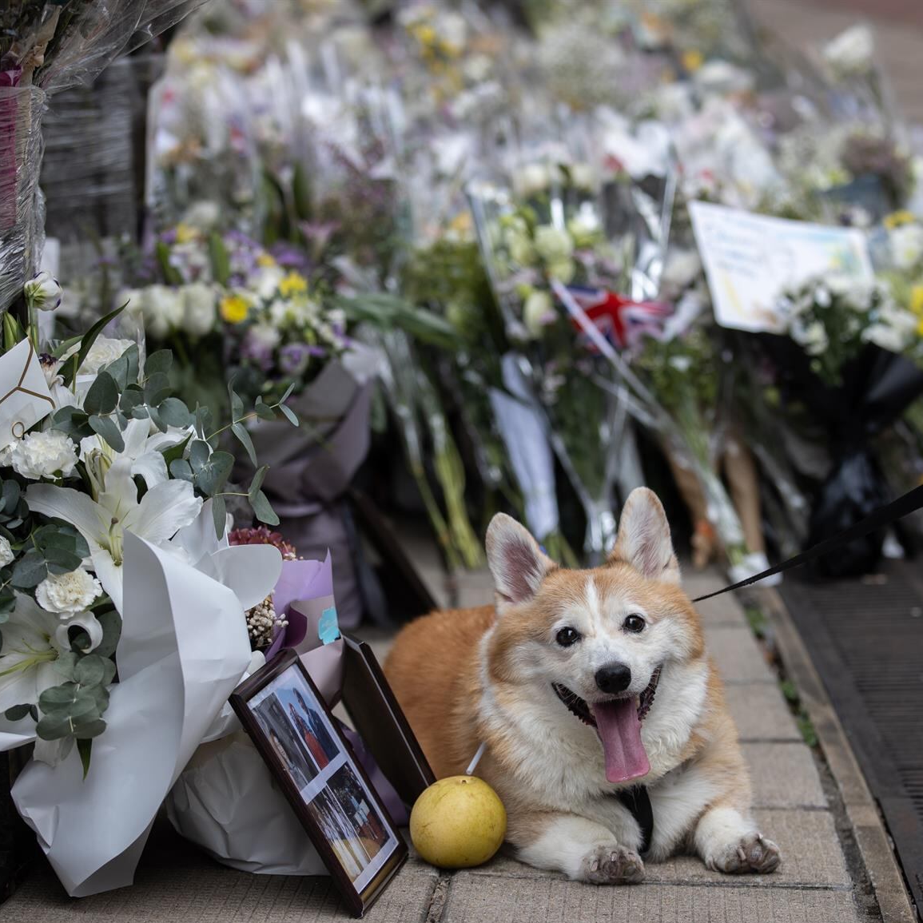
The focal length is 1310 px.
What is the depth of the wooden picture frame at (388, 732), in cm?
282.4
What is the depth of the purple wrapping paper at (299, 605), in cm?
279.1
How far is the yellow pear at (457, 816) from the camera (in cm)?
264.8
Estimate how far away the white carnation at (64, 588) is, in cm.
242.8
